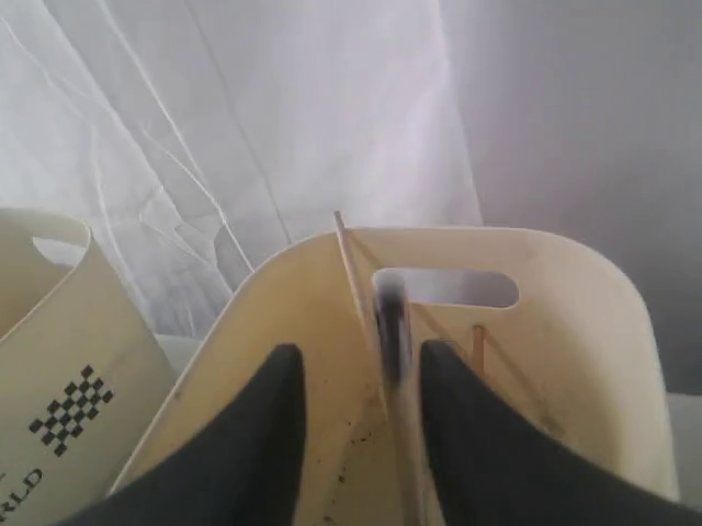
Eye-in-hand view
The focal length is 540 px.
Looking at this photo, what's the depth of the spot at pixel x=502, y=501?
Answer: 6.3 cm
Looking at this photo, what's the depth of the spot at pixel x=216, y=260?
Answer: 47.7 cm
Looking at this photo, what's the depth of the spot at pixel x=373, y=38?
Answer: 30.3 cm
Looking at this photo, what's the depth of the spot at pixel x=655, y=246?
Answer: 33.6 cm
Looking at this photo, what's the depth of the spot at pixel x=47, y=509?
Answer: 35.0 cm
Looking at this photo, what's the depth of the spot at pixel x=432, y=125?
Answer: 32.5 cm
